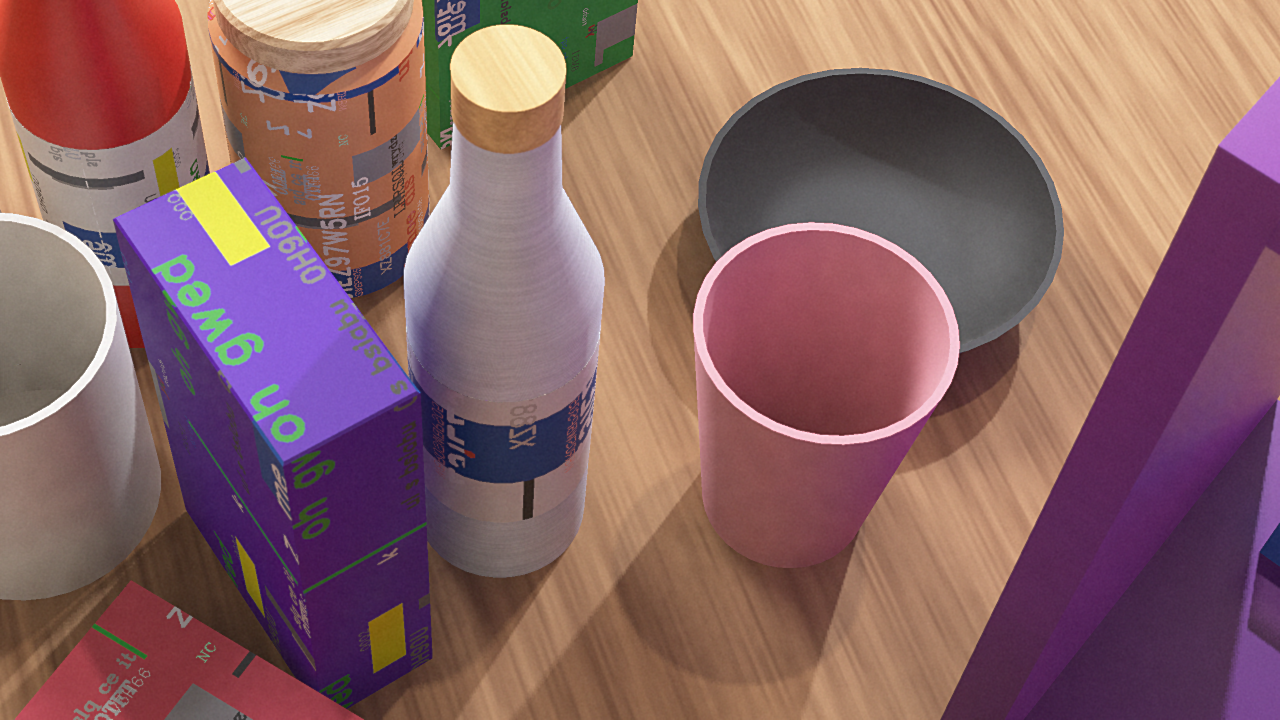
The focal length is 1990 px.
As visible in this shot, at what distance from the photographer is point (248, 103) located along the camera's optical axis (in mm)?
663

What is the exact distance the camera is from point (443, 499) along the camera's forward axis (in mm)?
660

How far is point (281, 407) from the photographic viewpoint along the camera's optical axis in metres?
0.528

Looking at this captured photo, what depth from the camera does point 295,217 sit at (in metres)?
0.706

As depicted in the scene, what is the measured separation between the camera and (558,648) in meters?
0.681

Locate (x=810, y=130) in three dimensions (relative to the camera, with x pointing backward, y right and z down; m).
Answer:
(-0.796, 0.068, -0.092)

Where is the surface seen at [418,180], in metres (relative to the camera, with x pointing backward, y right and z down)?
(-0.724, -0.081, -0.065)

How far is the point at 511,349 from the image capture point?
1.893 feet

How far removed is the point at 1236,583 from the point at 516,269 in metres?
0.295

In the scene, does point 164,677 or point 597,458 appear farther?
point 597,458

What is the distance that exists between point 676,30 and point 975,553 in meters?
0.267

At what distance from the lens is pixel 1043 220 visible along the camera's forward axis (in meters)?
0.765

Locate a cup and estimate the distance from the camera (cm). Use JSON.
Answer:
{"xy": [814, 369], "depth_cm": 70.5}

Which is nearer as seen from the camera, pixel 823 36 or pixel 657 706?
pixel 657 706

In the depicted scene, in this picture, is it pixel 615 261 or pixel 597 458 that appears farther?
pixel 615 261

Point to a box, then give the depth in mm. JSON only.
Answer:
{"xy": [286, 430], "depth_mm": 525}

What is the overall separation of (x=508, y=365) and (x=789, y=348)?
148 mm

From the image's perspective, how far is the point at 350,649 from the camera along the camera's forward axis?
62.9cm

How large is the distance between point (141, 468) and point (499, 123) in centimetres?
22.7
